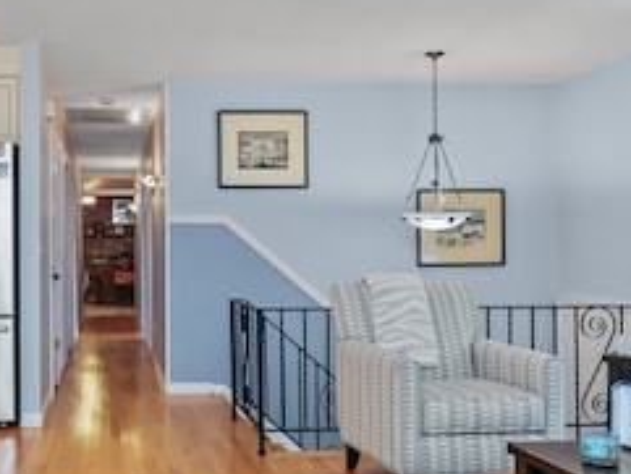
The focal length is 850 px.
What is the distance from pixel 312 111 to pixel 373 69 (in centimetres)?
63

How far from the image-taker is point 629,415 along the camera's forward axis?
2.96 metres

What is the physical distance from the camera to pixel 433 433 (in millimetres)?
3715

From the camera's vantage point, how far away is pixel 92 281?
56.9ft

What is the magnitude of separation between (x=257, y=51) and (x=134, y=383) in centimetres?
298

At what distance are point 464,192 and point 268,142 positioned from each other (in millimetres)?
1649

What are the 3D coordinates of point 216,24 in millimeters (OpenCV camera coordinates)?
(-598, -1237, 5031)

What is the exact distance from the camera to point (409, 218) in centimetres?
605

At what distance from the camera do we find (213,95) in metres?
6.80

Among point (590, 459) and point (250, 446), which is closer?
point (590, 459)

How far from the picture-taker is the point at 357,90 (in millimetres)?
7106

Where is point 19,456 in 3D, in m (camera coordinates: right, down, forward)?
(-1.57, 1.18, 4.31)

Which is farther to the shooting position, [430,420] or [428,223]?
[428,223]

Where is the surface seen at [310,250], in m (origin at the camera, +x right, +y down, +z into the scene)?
(-0.08, 0.11, 6.97)

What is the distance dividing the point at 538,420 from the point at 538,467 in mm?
1056

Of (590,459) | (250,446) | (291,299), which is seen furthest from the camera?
(291,299)

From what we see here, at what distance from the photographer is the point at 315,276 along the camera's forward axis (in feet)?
23.0

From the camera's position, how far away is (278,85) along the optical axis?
6936 mm

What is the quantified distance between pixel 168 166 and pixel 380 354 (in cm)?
332

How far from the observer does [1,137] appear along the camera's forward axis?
17.1 feet

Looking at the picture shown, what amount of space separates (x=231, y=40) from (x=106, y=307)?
478 inches

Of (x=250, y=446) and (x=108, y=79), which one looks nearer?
(x=250, y=446)

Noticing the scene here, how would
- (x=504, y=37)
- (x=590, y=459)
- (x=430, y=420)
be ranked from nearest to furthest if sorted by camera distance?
1. (x=590, y=459)
2. (x=430, y=420)
3. (x=504, y=37)
